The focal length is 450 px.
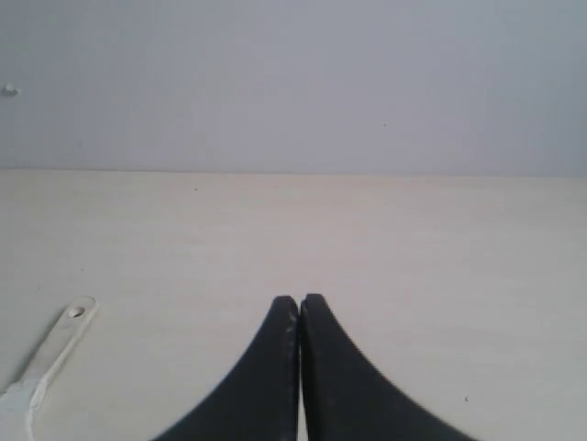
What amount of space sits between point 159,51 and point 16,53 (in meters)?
0.200

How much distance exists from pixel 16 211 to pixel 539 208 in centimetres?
68.0

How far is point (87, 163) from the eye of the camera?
2.306 ft

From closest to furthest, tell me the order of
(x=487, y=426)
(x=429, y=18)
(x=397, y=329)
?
(x=487, y=426), (x=397, y=329), (x=429, y=18)

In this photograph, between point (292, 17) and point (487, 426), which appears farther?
point (292, 17)

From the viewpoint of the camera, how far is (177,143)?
678 millimetres

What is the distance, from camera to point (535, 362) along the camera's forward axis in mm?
369

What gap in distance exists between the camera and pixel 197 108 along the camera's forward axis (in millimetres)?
647

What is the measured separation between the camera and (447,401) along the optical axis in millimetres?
336

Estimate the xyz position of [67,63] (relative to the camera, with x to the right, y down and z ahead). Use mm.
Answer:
(-308, -191, 626)

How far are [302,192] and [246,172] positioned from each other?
107 millimetres

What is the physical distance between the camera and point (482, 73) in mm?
599

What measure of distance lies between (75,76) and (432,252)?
528 millimetres

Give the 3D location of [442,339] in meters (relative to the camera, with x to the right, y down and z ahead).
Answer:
(0.129, 0.117, 0.392)

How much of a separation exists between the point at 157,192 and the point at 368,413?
1.993 feet

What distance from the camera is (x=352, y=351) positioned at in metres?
0.088

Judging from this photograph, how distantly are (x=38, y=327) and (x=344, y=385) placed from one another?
1.336 ft

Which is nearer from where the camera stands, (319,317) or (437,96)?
(319,317)

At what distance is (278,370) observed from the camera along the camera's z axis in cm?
8.1

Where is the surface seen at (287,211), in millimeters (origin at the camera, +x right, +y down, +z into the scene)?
(-6, 11, 589)

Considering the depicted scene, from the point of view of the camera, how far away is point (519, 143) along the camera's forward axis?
0.650 m

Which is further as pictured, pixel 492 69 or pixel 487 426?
pixel 492 69

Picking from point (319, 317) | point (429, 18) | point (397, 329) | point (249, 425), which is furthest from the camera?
point (429, 18)
